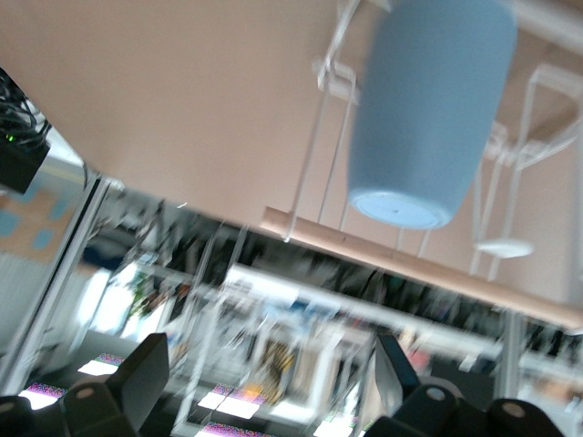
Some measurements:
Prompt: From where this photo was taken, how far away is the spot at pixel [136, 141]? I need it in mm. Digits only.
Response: 598

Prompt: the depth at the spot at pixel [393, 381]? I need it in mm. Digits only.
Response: 125

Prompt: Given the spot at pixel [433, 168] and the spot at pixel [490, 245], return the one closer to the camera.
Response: spot at pixel [433, 168]

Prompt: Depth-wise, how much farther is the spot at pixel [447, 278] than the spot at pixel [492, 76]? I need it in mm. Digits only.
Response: 60

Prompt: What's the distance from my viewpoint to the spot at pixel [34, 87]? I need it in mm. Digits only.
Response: 508

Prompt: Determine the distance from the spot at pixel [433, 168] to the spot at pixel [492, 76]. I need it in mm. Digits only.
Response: 58

